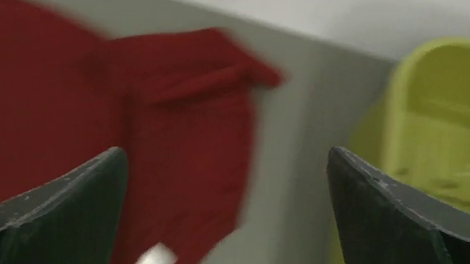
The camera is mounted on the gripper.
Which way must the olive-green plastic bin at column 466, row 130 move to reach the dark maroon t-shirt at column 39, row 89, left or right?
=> left
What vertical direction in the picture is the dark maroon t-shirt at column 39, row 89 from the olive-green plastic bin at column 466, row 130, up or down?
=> up
